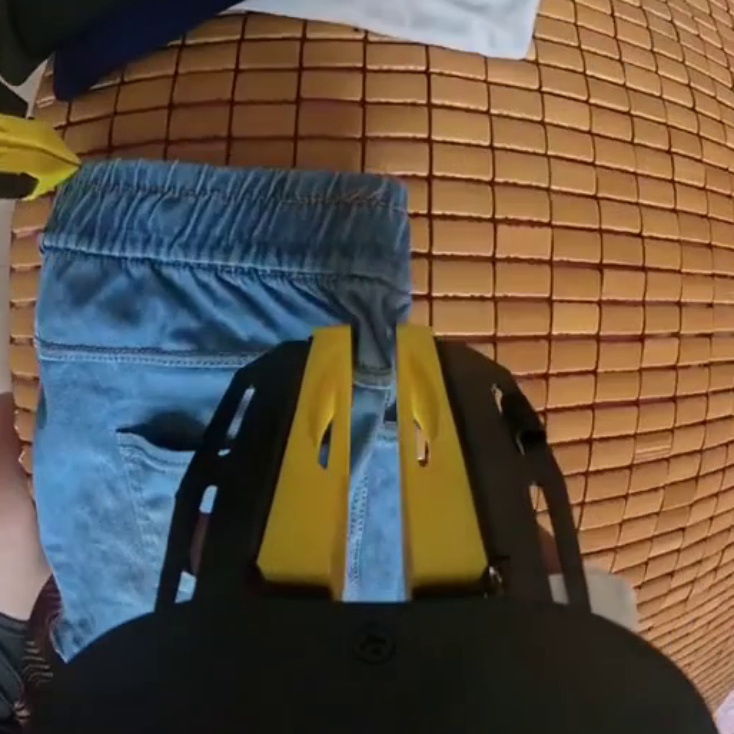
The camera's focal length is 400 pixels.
Measured in 3D, the distance from the surface at <291, 638> to the surface at <285, 668> is 4 millimeters.
The distance from the camera to the surface at <312, 650> is 47 millimeters.
The estimated distance from the surface at <276, 573> to the surface at <312, 650> is 18 millimeters.
The z-distance from the camera to the surface at <291, 638> is 48 millimeters.
From the viewpoint of this photo, the surface at <302, 676> is 44 millimeters away.
From where the picture was taken, the surface at <276, 573> is about 63 millimeters away.
